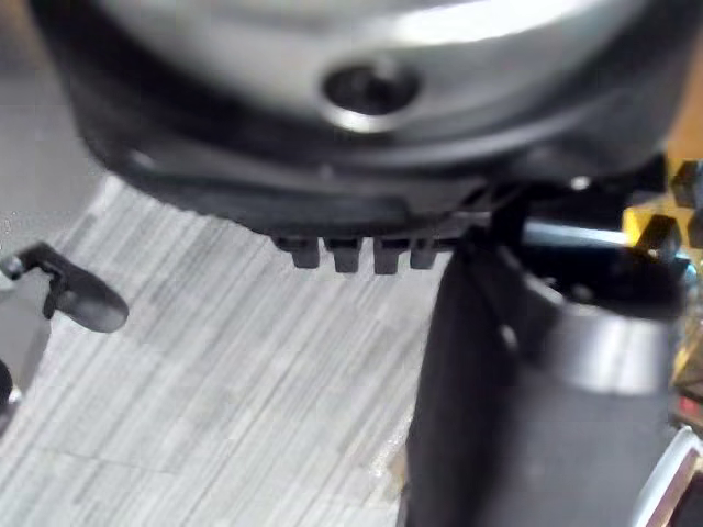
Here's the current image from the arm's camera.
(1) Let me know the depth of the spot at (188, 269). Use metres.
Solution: Roughly 0.588 m.
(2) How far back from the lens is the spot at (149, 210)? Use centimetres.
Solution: Roughly 53.6 cm.
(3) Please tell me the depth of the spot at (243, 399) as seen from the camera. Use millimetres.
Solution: Roughly 710 mm.
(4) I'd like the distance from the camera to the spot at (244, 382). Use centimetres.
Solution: Roughly 69.8 cm.
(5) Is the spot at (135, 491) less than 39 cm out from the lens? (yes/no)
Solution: No.
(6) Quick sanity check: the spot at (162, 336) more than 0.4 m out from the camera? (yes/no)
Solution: Yes.
